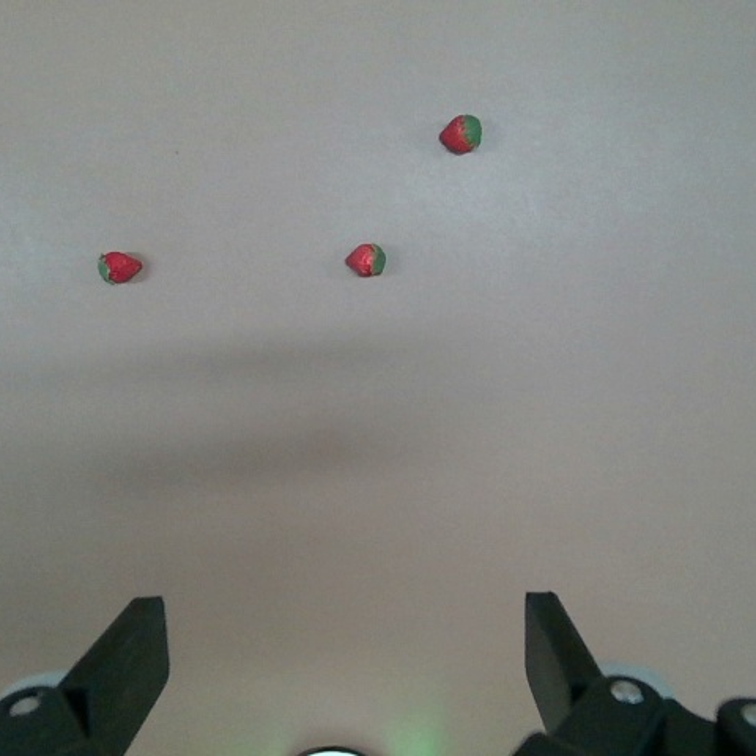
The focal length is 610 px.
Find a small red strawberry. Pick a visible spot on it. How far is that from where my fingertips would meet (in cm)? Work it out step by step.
Where the fingertips would meet: at (346, 602), depth ≈ 16.4 cm
Small red strawberry: at (462, 137), depth ≈ 54.7 cm
Forward = object depth − fingertip depth = 54.7 − 16.4 = 38.3 cm
Right of the fingertips ≈ 7.9 cm
Down from the fingertips ≈ -27.8 cm
Total distance = √(forward² + right² + down²) = √(38.3² + 7.9² + (-27.8)²) = 48.0 cm
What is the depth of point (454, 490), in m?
0.647
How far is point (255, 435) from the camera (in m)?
0.634
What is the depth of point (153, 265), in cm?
59.7
